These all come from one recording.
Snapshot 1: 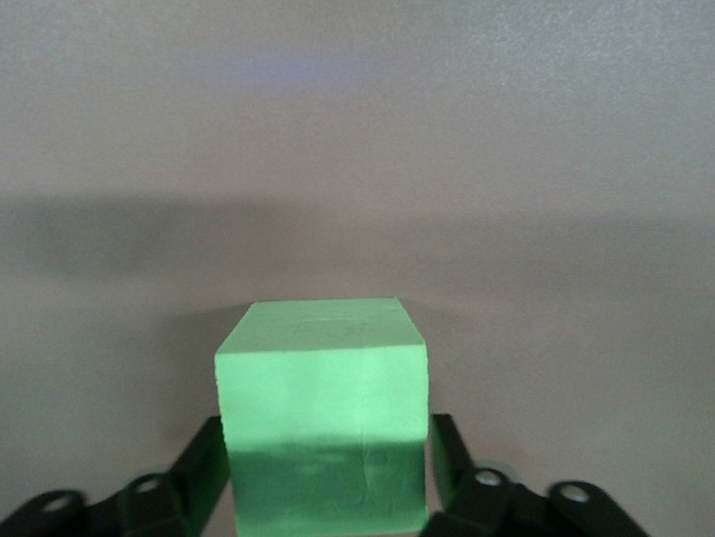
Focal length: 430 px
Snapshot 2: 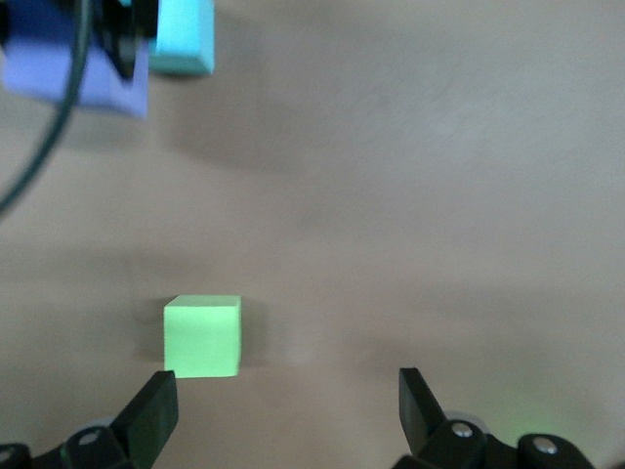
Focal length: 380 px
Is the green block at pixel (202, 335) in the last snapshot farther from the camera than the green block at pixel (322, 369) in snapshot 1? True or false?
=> true
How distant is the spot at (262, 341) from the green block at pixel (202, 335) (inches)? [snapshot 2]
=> 3.3 inches
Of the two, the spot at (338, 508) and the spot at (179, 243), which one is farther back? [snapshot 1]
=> the spot at (179, 243)
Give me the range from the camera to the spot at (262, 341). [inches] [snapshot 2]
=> 15.0 inches
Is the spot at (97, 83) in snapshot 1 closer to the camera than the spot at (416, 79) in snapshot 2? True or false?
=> true
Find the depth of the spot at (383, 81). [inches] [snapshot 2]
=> 13.7 inches
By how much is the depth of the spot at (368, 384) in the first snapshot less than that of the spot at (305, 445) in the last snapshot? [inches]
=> 11.0 inches
